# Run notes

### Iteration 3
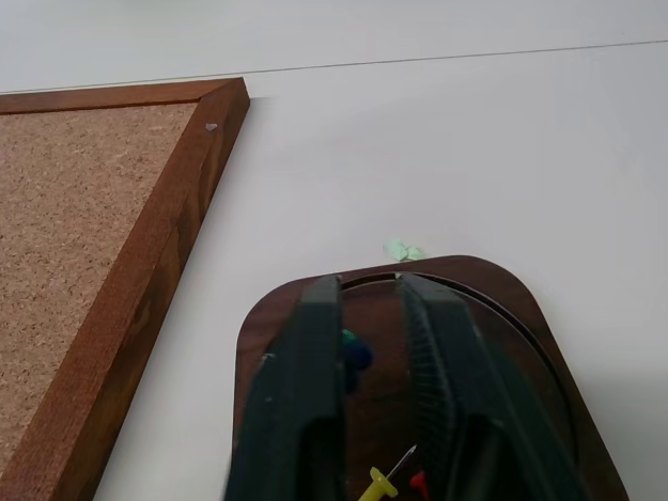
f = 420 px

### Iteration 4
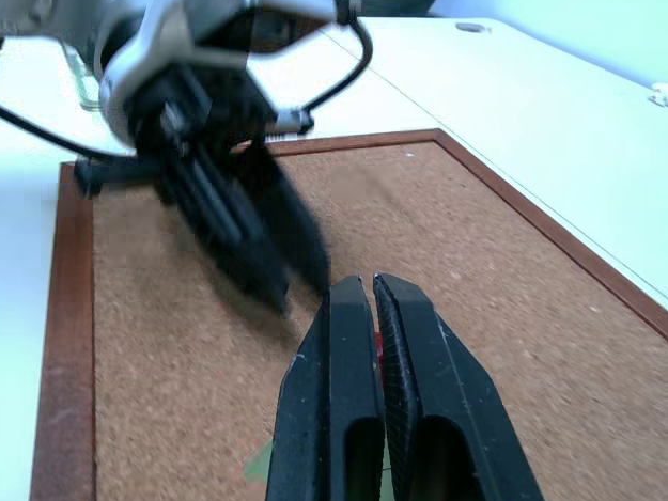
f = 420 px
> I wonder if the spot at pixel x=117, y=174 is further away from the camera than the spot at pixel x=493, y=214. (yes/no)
no
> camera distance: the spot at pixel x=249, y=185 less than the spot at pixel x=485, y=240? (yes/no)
yes
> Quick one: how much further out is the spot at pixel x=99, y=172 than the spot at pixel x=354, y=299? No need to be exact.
around 74 millimetres
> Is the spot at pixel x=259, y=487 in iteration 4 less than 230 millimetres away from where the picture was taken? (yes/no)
yes
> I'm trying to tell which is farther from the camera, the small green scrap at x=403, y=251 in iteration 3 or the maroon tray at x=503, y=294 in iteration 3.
the small green scrap
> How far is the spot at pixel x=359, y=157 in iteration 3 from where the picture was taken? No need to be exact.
around 194 millimetres
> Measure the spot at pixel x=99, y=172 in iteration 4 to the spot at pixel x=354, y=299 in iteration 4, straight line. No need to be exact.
around 124 millimetres
